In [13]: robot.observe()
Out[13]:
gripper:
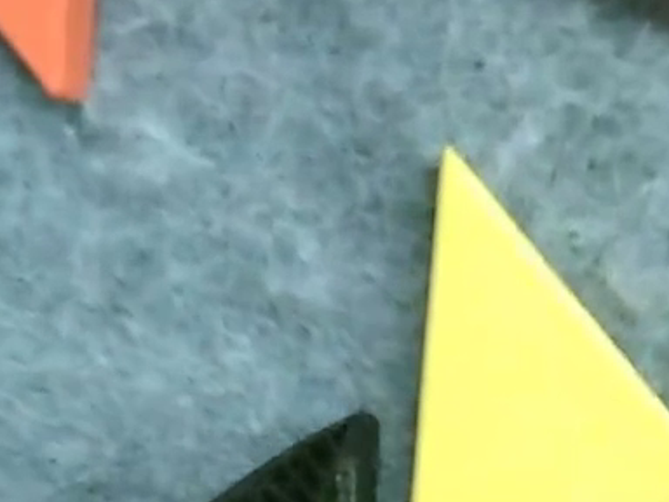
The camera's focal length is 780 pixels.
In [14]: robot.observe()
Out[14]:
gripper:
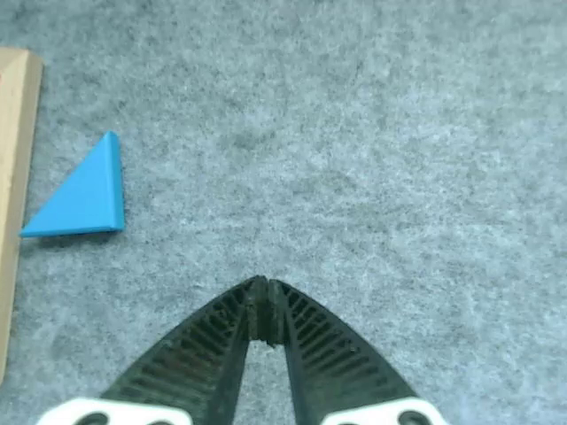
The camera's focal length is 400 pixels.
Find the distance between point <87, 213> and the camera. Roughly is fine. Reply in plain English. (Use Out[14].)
The distance from the camera to point <87, 213> is 137 mm.
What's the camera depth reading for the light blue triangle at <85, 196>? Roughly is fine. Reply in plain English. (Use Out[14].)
The light blue triangle at <85, 196> appears at a camera distance of 138 mm.
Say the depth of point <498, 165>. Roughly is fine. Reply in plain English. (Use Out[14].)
The range from the camera to point <498, 165> is 148 mm.
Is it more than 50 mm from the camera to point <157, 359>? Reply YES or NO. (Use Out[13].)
YES
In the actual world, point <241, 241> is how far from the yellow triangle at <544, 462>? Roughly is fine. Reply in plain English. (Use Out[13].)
distance from point <241, 241> to the yellow triangle at <544, 462> is roughly 51 mm
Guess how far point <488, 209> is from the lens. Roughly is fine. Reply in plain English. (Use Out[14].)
Along the camera's viewing axis, point <488, 209> is 146 mm out.
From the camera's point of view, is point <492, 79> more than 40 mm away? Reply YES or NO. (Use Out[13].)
YES
